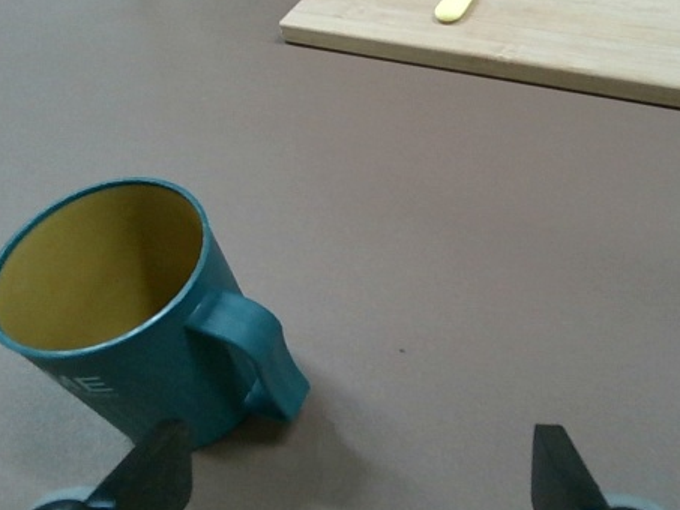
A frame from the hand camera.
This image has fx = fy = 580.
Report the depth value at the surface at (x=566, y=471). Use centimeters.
Maybe 12.1cm.
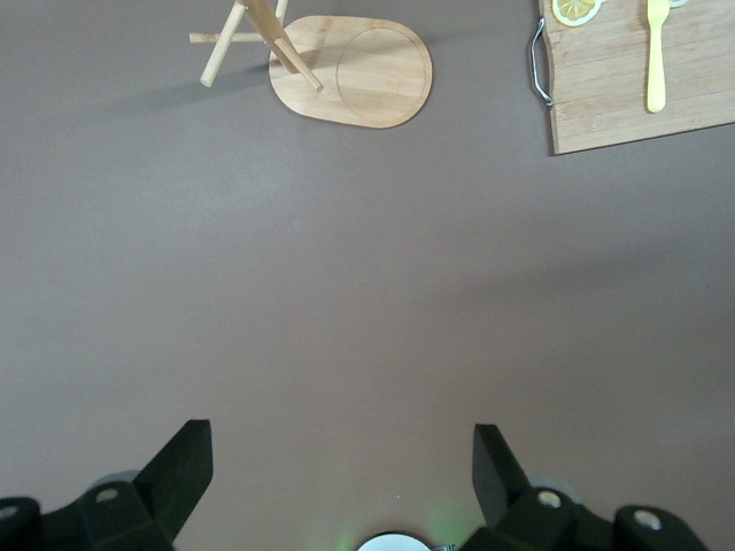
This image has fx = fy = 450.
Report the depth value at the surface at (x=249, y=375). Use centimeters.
Maybe 68.7cm.
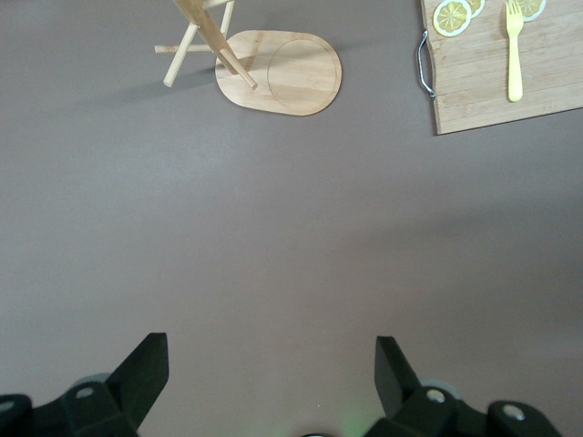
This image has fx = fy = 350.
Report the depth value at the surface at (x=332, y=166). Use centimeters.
Maybe 64.2cm.
